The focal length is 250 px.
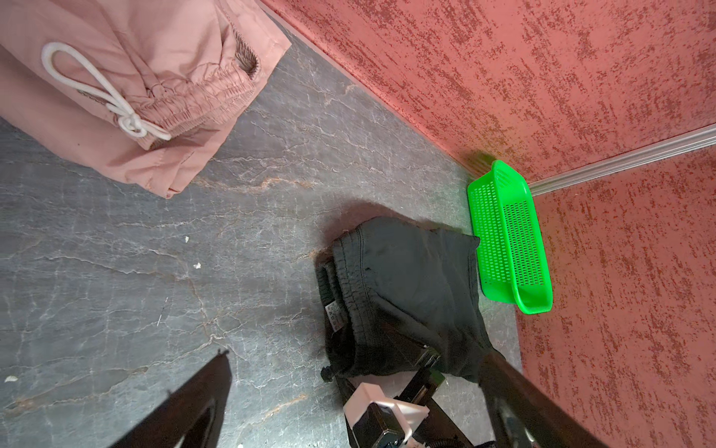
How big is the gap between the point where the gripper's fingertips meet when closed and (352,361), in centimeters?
25.1

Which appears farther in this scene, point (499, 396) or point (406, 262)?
point (406, 262)

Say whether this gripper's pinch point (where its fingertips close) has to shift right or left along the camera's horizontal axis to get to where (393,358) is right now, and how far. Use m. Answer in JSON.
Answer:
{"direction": "right", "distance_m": 0.053}

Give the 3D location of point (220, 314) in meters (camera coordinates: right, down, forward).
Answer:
(-0.148, 0.094, 0.277)

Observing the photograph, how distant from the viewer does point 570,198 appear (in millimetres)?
800

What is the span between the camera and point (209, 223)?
0.949 feet

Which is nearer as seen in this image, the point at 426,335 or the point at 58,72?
the point at 58,72

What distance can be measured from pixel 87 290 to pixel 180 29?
0.831 ft

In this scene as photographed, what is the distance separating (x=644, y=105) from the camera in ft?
1.83

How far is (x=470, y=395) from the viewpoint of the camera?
0.53 m

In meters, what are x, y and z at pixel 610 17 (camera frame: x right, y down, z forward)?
(0.414, -0.310, 0.407)

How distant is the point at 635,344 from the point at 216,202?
0.96 metres

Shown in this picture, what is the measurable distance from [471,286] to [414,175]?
28.5cm

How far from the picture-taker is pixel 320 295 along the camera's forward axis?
360mm

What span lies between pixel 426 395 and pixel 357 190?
30.2 cm

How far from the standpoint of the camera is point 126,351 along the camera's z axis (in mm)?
224

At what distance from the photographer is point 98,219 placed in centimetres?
23.2

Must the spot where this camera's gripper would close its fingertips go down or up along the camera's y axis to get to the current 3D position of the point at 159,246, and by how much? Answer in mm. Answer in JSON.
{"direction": "up", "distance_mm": 28}

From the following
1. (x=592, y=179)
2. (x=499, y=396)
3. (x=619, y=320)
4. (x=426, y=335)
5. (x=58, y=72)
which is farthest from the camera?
(x=592, y=179)

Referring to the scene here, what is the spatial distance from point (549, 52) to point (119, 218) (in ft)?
2.26

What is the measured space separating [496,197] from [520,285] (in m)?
0.31

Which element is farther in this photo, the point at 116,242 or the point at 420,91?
the point at 420,91

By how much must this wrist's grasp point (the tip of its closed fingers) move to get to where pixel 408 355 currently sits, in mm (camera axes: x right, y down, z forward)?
(62, 93, 196)

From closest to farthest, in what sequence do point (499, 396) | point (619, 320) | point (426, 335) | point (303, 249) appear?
point (499, 396) < point (303, 249) < point (426, 335) < point (619, 320)

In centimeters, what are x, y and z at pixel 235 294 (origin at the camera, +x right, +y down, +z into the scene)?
(-13.8, 7.7, 29.0)

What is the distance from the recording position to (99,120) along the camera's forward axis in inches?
9.03

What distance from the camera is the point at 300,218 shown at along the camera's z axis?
367 mm
